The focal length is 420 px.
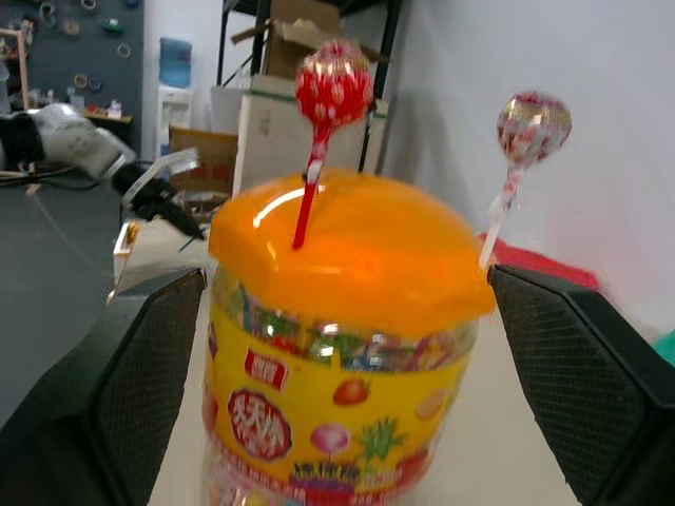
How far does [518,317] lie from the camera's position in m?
0.090

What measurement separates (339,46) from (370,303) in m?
0.093

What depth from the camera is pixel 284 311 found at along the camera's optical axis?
16.7 centimetres

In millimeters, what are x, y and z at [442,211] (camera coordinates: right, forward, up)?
(54, 202, 19)

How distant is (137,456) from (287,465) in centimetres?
13.5

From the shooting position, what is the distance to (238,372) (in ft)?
0.612

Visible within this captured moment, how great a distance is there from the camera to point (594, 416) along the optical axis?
0.213ft

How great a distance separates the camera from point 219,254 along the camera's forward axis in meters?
0.191

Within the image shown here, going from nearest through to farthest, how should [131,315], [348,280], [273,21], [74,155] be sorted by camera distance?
[131,315] → [348,280] → [74,155] → [273,21]

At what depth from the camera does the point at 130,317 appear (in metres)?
0.071

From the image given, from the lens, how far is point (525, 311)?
8.6 centimetres

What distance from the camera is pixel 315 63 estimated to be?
0.144 m

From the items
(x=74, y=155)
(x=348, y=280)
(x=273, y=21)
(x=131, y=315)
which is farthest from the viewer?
(x=273, y=21)

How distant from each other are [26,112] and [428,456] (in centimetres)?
52.7

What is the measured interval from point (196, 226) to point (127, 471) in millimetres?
520

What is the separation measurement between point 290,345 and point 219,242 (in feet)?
0.191

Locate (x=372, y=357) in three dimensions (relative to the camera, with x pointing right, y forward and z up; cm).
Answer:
(1.6, 16.4, -4.2)

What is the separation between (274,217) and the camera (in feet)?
0.574

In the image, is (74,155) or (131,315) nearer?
(131,315)

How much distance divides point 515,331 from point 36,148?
0.527 metres

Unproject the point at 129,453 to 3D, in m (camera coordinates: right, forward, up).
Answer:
(-0.032, 0.064, -0.032)

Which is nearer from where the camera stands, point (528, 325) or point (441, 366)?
point (528, 325)
